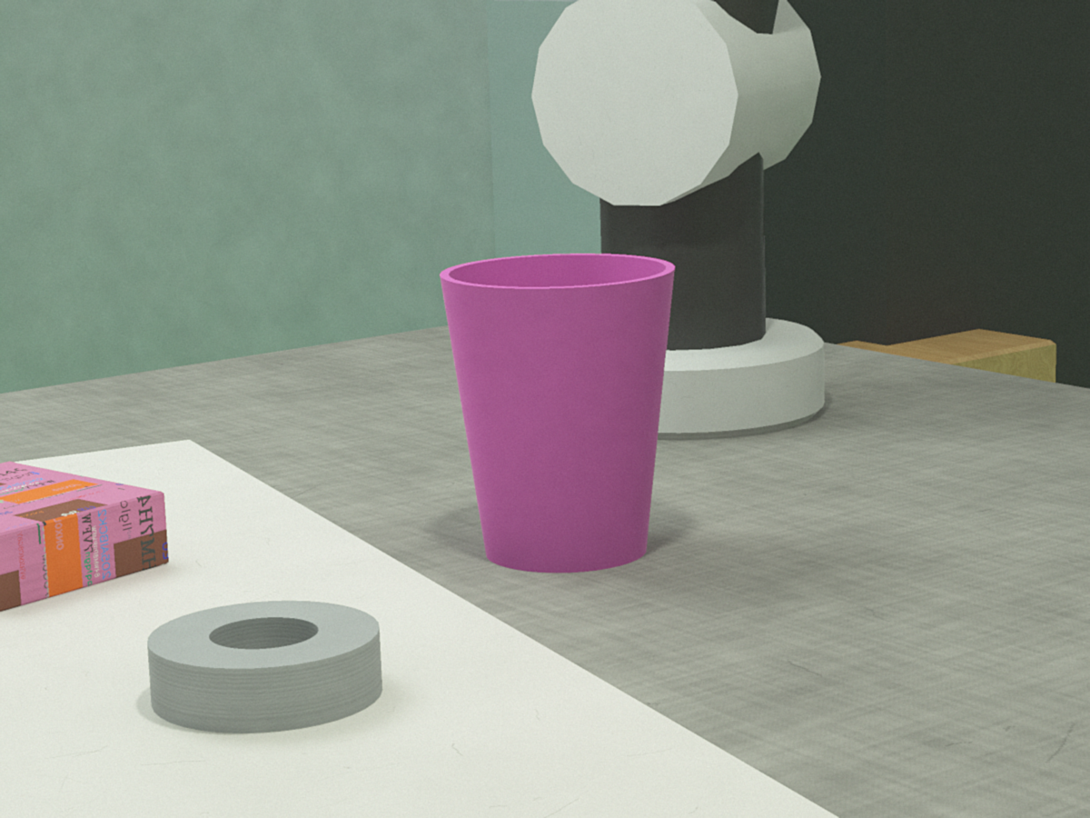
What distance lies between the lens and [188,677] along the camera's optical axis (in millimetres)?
675

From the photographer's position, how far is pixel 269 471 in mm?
997

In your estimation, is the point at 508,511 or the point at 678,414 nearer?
the point at 508,511

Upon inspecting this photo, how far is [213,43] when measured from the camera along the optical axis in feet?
10.735

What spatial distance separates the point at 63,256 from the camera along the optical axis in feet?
11.110

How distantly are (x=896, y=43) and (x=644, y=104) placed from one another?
54.51 inches

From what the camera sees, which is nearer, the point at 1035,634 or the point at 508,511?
the point at 1035,634

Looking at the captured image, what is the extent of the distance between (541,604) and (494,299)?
0.103 meters

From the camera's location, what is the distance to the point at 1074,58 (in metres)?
2.499

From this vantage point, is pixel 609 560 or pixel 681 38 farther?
pixel 681 38

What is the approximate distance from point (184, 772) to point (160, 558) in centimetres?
21.6

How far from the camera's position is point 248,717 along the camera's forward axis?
672 millimetres

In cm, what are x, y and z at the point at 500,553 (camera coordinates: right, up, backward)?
(-1.6, -5.1, -83.8)

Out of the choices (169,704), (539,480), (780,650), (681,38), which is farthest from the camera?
(681,38)

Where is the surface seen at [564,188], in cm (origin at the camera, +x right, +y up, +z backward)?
(2.1, 24.0, -261.0)

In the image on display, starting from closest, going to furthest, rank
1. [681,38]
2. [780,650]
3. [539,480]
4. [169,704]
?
[169,704], [780,650], [539,480], [681,38]

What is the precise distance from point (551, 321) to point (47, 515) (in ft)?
0.608

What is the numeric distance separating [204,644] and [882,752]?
19.6cm

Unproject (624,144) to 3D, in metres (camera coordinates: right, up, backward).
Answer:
(0.034, 0.112, -1.019)

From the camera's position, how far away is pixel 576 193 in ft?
8.511

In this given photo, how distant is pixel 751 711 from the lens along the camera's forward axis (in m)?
0.679

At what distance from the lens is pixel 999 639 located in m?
0.737

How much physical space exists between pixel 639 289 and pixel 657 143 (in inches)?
8.59
